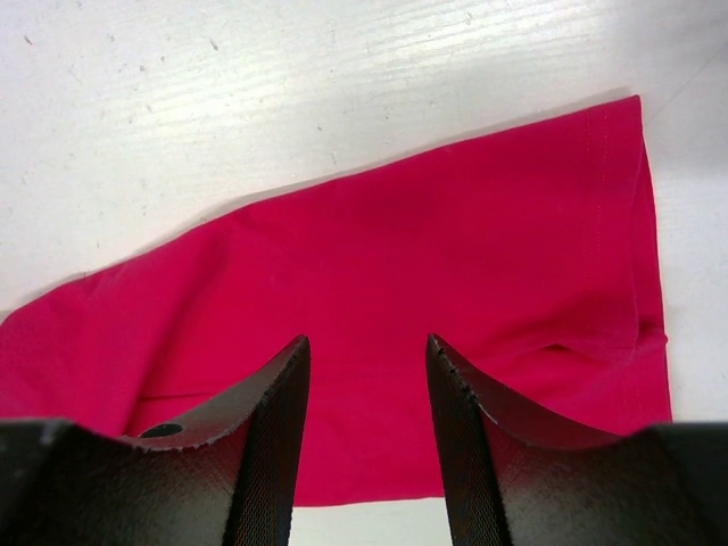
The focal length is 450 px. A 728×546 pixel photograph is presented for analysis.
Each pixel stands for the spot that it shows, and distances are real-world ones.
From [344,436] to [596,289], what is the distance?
0.18m

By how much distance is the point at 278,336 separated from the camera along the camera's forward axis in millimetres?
281

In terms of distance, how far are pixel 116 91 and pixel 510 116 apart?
206mm

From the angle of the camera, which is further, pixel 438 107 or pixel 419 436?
pixel 419 436

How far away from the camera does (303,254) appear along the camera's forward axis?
0.26m

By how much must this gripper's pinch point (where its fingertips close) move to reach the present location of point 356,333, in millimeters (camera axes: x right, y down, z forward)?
(-9, 14, 121)

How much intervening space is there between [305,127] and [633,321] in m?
0.20

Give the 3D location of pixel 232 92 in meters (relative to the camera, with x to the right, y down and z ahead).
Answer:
(-0.072, -0.096, 0.228)

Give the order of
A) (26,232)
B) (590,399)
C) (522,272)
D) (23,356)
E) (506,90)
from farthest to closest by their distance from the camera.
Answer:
1. (23,356)
2. (26,232)
3. (590,399)
4. (522,272)
5. (506,90)

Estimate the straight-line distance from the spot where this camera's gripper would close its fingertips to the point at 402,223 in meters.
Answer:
0.10

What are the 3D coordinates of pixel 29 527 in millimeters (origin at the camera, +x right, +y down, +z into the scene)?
(-25, 18, 32)

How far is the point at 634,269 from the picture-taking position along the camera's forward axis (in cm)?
22.7

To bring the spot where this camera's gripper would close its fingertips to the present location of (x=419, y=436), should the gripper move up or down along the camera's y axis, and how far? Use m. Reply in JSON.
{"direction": "down", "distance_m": 0.084}

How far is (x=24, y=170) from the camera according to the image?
0.27m

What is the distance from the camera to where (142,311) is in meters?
0.29

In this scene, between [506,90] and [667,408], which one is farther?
[667,408]

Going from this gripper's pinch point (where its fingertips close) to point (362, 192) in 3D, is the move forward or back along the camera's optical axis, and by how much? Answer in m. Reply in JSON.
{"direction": "forward", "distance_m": 0.087}

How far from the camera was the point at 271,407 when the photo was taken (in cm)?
9.0

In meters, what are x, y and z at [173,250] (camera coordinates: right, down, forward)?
(-0.120, -0.018, 0.268)

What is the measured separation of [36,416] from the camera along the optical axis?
34.1 centimetres

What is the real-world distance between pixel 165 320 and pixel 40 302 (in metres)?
0.09

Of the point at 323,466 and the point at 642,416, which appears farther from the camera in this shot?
the point at 323,466

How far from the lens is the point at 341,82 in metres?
0.22

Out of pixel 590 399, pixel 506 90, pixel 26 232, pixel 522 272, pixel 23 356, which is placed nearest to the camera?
pixel 506 90

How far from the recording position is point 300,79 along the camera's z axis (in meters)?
0.22

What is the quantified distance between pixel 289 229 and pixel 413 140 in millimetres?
83

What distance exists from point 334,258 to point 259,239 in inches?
1.76
